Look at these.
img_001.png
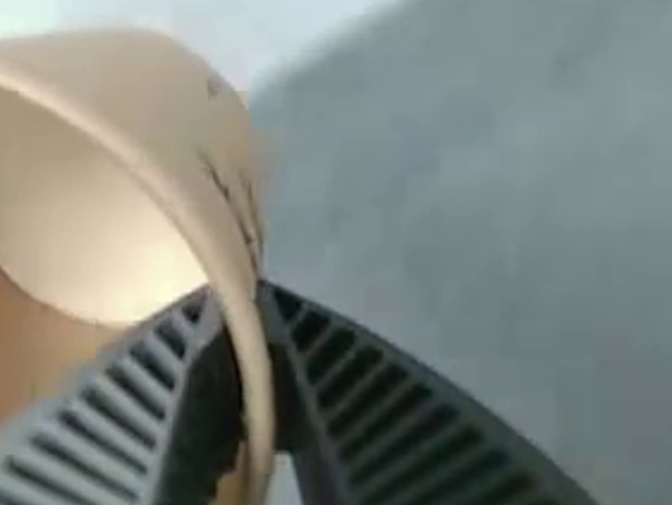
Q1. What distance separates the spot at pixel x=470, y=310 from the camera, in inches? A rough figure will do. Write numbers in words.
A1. Sixteen inches

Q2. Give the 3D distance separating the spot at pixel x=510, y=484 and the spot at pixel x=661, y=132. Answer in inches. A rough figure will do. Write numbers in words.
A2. Fourteen inches

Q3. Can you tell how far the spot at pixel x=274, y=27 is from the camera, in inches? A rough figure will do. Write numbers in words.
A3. Twenty-one inches

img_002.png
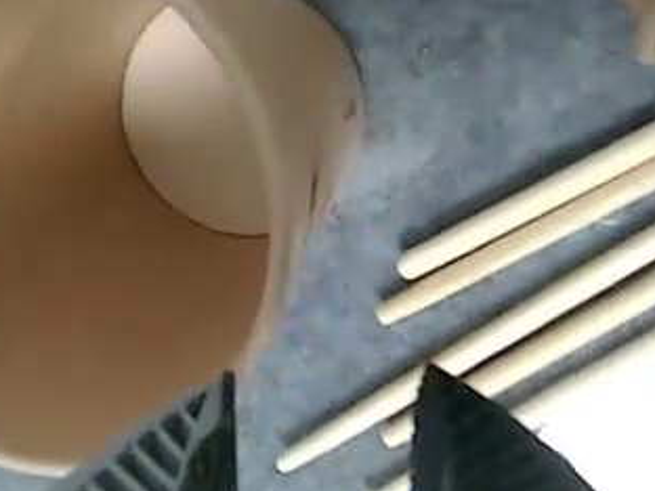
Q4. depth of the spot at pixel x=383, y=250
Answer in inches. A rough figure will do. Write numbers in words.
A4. Eight inches

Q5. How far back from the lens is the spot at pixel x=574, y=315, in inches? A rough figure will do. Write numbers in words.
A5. Seven inches

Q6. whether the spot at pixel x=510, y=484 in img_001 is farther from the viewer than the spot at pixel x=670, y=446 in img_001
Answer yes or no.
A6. No

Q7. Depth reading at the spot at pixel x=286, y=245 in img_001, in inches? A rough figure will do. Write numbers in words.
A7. Eighteen inches

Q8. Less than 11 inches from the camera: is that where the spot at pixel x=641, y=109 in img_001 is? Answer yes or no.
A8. No

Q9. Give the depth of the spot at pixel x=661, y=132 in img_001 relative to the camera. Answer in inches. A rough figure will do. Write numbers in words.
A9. Seventeen inches

